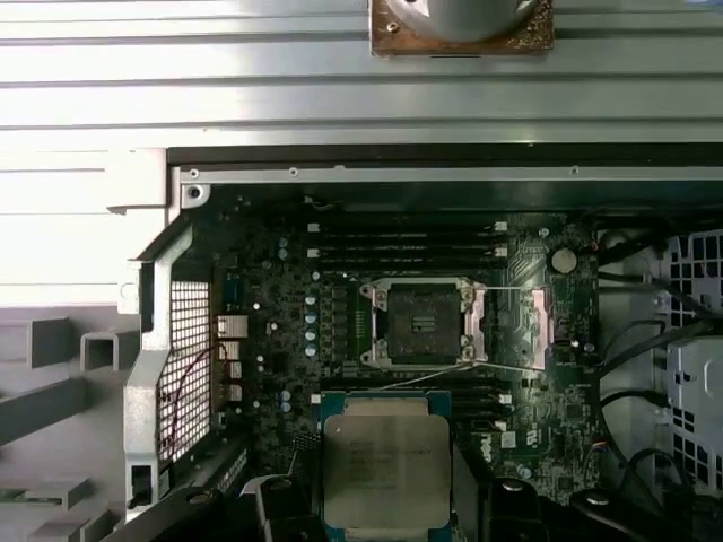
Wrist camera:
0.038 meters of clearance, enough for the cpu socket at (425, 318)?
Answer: no
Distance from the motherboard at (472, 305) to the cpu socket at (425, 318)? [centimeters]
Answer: 3.9 centimeters
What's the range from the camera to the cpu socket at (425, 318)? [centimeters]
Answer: 36.4 centimeters
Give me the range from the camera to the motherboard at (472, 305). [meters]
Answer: 0.358 meters
